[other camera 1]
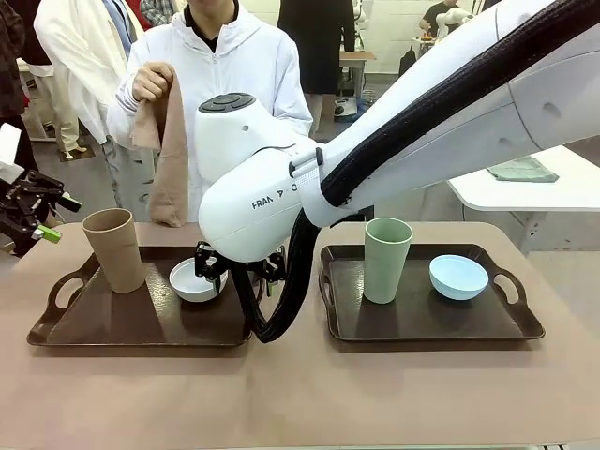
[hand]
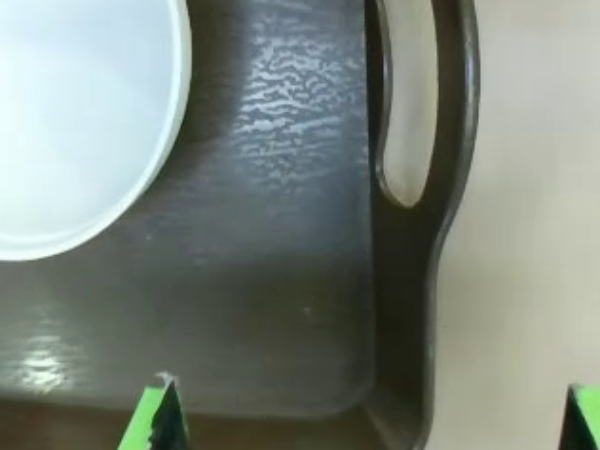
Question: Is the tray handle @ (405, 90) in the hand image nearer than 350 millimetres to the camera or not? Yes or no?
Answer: Yes

